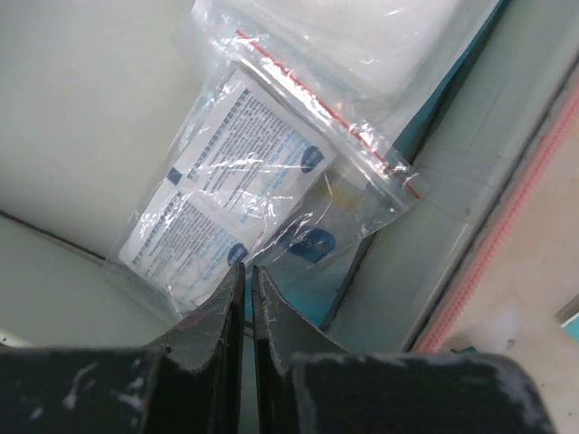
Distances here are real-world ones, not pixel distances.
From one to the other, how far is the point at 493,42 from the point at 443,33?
0.068ft

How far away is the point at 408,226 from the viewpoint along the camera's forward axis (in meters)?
0.141

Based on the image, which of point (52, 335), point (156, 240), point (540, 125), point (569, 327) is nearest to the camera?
point (540, 125)

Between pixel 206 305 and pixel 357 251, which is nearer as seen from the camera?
pixel 206 305

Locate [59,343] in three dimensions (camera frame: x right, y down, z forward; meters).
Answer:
(-0.078, 0.043, 0.126)

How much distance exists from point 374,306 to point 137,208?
0.115m

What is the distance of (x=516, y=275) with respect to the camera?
0.606 ft

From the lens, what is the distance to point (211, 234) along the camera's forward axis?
0.517ft

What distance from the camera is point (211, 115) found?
5.82 inches

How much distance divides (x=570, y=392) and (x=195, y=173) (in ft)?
0.659

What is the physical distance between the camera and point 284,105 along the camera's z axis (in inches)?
5.60

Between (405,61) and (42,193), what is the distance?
17.5 cm

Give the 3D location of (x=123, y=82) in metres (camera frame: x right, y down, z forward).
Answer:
(-0.076, -0.061, 0.172)

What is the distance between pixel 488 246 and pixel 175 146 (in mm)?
125

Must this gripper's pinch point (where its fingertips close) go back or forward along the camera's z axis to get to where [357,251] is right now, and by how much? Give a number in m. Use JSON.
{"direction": "forward", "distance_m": 0.027}

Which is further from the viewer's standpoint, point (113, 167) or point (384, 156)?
point (113, 167)

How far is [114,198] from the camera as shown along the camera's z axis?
18.3 centimetres

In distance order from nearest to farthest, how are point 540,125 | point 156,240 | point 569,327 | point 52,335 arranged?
point 540,125 → point 52,335 → point 156,240 → point 569,327

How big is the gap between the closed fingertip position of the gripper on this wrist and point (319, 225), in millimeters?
35

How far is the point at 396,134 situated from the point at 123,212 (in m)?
0.128

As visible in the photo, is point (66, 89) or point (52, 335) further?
point (66, 89)

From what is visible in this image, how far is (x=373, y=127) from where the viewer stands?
0.139m

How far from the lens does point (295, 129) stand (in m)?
0.142

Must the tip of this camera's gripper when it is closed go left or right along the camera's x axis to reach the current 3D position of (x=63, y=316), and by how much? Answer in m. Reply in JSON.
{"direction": "left", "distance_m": 0.069}

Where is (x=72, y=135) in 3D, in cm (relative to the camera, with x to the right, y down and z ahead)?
(-10.4, -3.9, 17.9)

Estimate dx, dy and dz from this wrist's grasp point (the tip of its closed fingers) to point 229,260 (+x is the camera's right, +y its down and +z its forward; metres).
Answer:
(-0.009, -0.004, 0.011)

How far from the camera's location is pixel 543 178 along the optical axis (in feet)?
0.578
